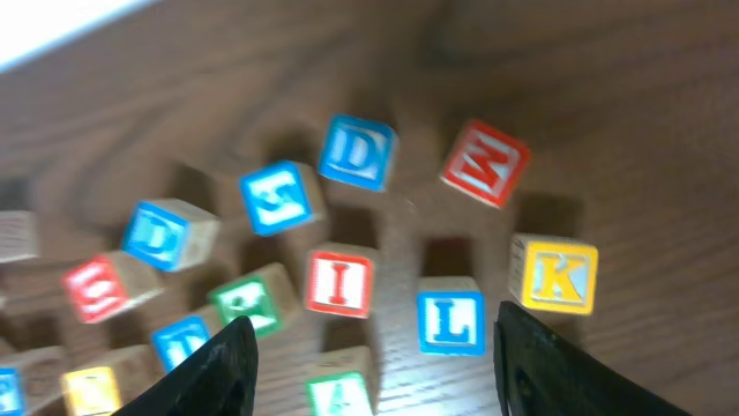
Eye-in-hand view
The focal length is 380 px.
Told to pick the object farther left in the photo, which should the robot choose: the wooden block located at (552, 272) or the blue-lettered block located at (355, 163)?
the blue-lettered block
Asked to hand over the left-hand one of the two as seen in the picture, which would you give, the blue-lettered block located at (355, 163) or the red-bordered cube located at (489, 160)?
the blue-lettered block
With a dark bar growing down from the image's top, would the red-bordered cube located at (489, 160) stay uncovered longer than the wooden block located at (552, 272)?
no
